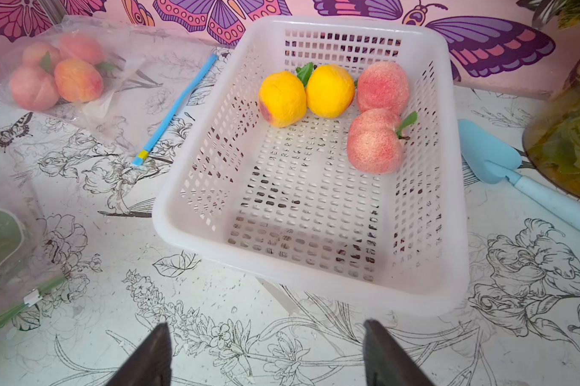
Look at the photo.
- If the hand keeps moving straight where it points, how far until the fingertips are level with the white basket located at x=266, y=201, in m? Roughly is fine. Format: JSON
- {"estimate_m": 0.26}
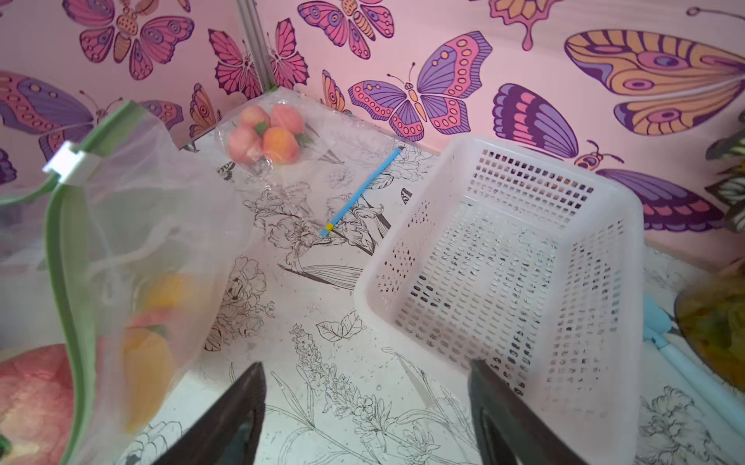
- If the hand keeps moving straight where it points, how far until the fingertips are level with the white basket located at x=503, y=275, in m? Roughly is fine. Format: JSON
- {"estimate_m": 0.27}
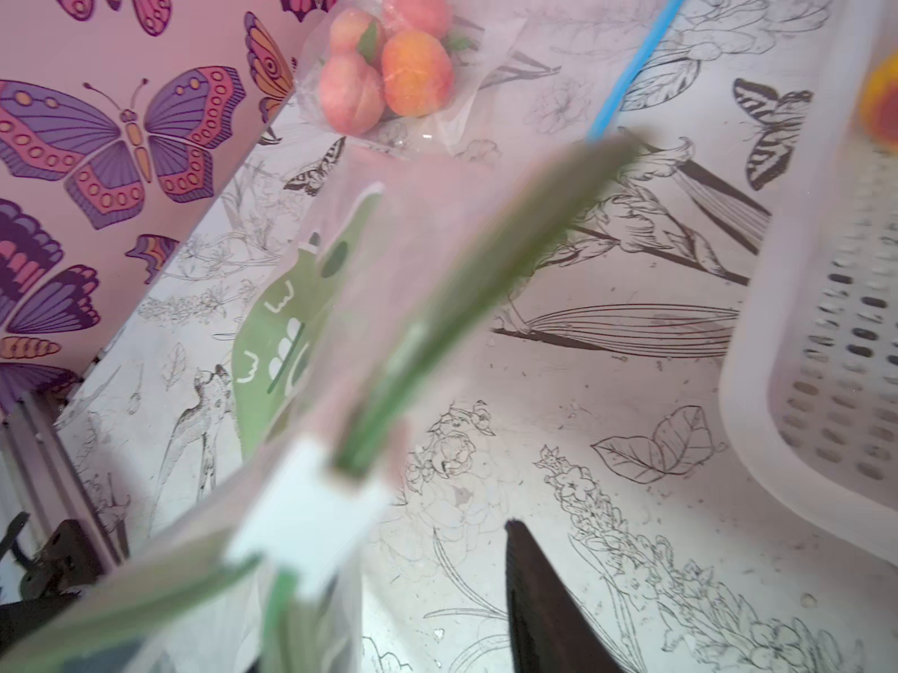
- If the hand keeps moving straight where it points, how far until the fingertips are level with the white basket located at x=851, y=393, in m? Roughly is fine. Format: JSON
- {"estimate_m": 0.11}
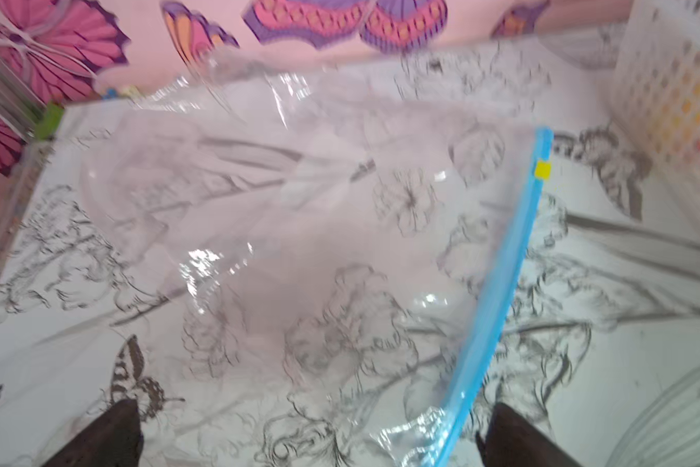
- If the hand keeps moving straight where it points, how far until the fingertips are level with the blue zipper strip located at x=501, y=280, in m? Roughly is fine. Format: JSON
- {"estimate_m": 0.14}
